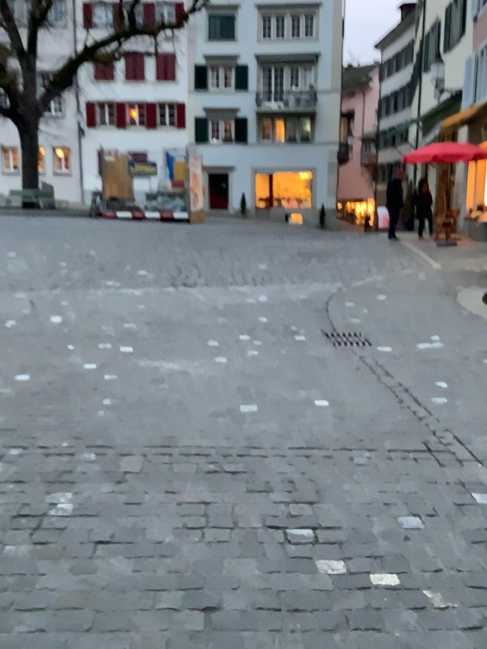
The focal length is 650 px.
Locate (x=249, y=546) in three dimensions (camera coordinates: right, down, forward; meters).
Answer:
(0.02, 0.82, 2.43)

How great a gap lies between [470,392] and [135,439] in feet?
7.35

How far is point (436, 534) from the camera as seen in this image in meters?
2.57

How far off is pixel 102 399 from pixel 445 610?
8.43 ft

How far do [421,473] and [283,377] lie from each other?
1561 millimetres

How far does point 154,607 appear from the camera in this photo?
204cm

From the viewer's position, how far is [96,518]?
2.60 metres

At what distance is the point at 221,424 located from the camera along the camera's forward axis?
3781mm

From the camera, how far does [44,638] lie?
1.89m

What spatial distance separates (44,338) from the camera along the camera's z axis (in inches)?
194

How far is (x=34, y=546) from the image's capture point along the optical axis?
2387mm

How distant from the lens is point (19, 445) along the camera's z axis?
11.0 ft

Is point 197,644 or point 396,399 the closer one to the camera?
point 197,644

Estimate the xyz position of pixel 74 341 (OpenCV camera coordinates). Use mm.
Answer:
(-1281, 126, 4951)

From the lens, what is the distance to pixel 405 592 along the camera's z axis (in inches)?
85.8

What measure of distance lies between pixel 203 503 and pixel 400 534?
809 mm

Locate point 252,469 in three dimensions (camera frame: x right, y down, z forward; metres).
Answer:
(0.04, 0.70, 3.14)

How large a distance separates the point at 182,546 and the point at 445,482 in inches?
52.4

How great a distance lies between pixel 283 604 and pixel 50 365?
290cm
